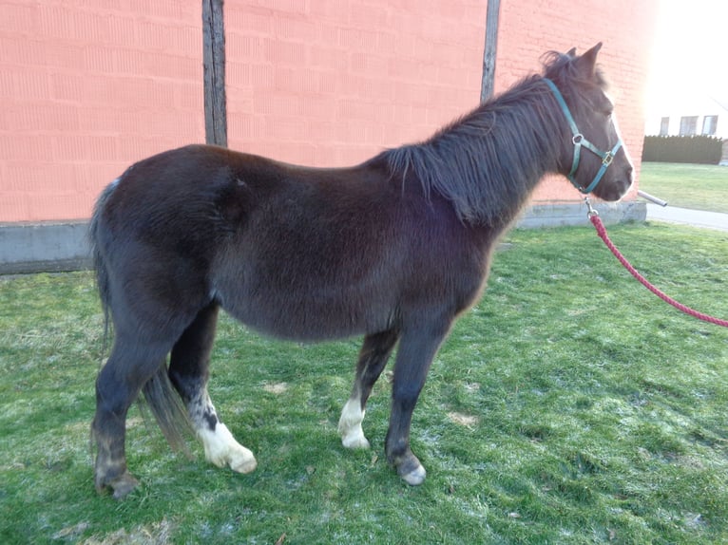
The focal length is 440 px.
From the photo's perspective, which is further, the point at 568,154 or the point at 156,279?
the point at 568,154

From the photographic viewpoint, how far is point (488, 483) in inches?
82.4

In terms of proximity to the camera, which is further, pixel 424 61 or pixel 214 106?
pixel 424 61

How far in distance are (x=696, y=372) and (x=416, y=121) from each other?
5.01m

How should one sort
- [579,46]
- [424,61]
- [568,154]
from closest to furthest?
[568,154] → [424,61] → [579,46]

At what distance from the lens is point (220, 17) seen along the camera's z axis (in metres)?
5.09

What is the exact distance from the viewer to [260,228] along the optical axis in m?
1.81

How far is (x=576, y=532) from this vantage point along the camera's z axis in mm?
1844

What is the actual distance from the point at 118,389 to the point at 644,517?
2.29 meters

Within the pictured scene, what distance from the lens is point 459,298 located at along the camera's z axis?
6.70 feet

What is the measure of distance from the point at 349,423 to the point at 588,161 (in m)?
1.81

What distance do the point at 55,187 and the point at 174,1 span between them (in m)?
2.40

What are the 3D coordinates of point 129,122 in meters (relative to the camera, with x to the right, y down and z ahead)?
(-2.62, -1.68, 4.98)

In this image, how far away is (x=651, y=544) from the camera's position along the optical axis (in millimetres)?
1786

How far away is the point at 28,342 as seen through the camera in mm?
3338

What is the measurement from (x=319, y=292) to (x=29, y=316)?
322cm

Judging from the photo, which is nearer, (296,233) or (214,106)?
(296,233)

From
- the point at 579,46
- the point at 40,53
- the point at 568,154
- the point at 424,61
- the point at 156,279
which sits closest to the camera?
the point at 156,279

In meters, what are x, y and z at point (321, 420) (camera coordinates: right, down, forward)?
(-0.25, 0.86, 2.60)

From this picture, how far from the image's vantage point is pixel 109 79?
480 centimetres

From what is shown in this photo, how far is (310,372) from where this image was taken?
318cm

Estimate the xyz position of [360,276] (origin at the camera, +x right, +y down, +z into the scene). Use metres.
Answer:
(-0.01, 0.02, 1.90)

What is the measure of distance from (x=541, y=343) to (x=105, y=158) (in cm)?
490
